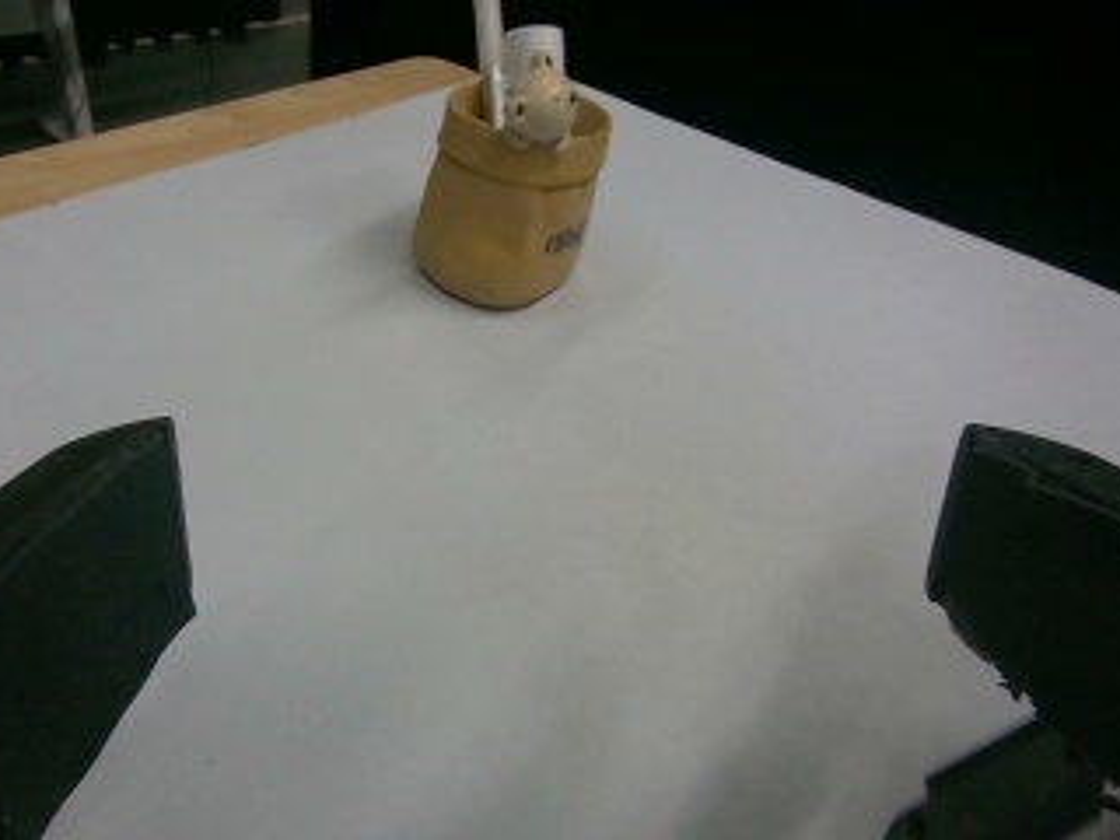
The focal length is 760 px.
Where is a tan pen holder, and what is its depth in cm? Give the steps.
Pixel: (509, 197)
Edge pixels: (428, 175), (587, 217)
Apparent size = sqrt((587 - 428)^2 + (217 - 175)^2) = 164 px
True size: about 7.1 cm
Depth = focal length * true size / apparent size = 760 * 7.1 / 164 = 32.9 cm
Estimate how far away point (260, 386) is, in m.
0.280
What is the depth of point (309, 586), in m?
0.219
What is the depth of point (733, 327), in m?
0.362
